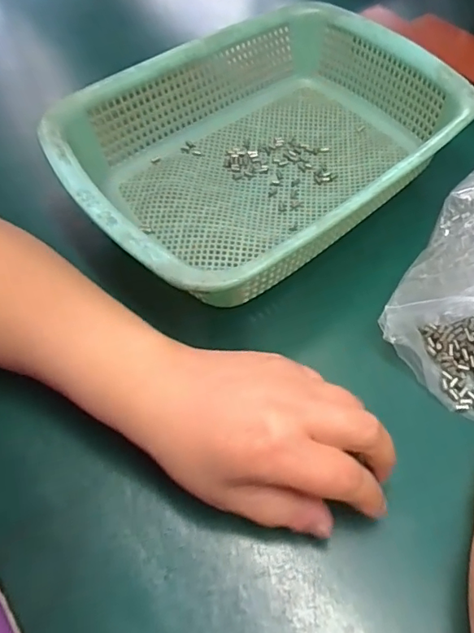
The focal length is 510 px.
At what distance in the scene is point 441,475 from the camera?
303 mm

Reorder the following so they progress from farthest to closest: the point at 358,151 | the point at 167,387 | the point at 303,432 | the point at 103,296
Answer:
the point at 358,151, the point at 103,296, the point at 167,387, the point at 303,432

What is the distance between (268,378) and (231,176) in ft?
0.754

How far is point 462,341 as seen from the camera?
0.337 m

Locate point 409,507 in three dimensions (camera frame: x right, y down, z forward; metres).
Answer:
(0.099, 0.104, 0.299)

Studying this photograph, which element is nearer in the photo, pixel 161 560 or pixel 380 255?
pixel 161 560

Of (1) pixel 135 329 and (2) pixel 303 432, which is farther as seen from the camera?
(1) pixel 135 329

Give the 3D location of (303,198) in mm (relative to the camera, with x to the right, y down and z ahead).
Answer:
(57, -103, 421)

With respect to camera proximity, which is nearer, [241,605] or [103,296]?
[241,605]

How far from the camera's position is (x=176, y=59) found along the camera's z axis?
416 millimetres

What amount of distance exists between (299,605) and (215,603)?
0.042m

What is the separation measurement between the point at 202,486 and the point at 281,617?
0.254 feet

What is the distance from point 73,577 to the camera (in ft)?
0.982

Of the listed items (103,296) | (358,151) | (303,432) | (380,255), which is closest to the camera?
(303,432)

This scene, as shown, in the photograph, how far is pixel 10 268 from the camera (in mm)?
331

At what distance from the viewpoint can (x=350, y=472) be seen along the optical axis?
0.828 ft

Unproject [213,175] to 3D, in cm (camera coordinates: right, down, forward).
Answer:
(-1.9, -12.6, 44.1)

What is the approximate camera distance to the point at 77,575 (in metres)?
0.299

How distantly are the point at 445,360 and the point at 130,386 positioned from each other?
19.9cm

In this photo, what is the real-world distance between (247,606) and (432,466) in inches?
4.80

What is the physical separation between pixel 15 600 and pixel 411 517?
0.202 metres

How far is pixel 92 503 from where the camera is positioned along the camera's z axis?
317 millimetres

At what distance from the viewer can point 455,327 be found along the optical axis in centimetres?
34.2
